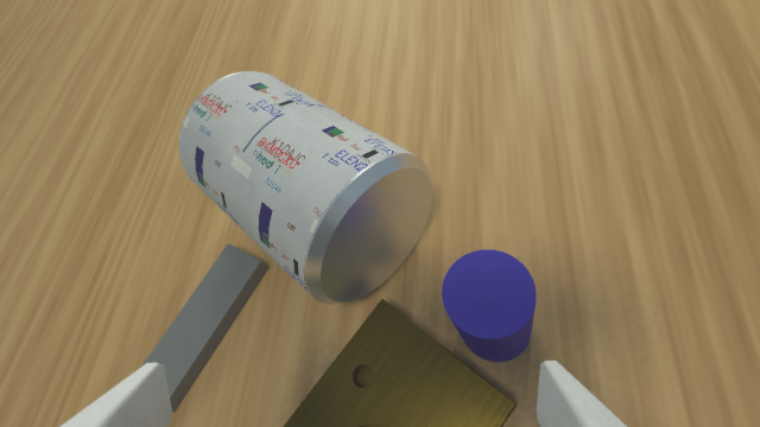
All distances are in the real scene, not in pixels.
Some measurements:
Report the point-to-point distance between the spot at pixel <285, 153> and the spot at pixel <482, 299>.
About 4 in
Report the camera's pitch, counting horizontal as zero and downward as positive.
About 58 degrees
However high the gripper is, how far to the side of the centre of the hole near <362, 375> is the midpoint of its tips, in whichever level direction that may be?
About 1 in
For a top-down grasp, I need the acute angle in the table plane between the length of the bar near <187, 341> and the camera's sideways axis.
About 59 degrees
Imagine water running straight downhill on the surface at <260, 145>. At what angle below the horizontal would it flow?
About 8 degrees
